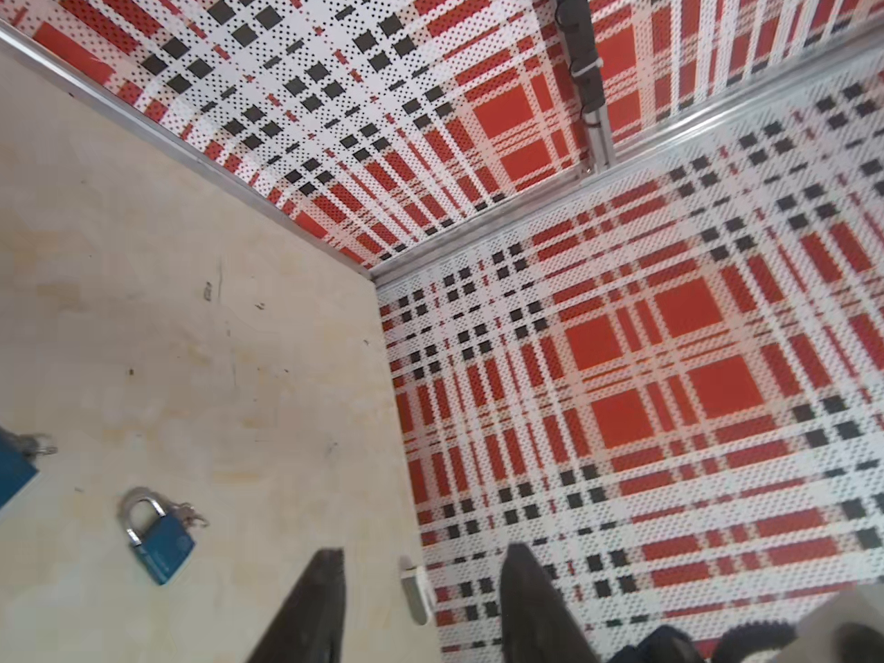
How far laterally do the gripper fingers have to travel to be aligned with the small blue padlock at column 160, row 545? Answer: Just about 19.6 cm to the left.
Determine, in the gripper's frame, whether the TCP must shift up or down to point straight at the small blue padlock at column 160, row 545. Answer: It's down.
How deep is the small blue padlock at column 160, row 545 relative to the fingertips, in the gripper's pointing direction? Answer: About 18.3 cm.
